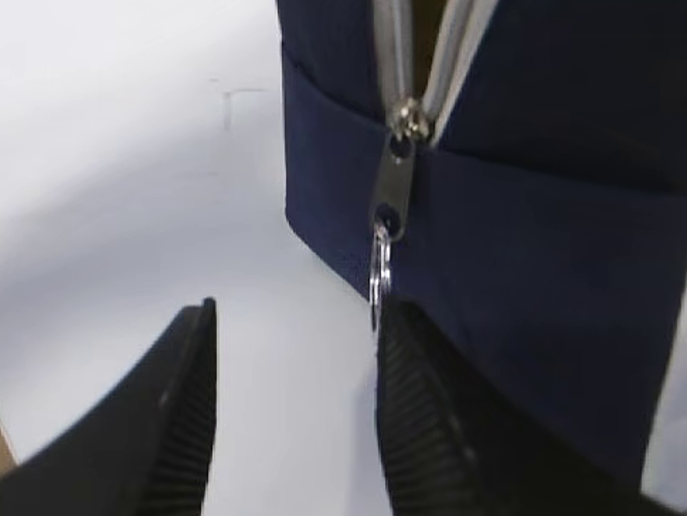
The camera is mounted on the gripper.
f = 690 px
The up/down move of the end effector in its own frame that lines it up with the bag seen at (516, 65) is 4.7 cm up.
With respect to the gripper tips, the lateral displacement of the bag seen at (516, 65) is 3.7 cm to the right.
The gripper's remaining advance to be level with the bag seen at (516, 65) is 1.2 cm.
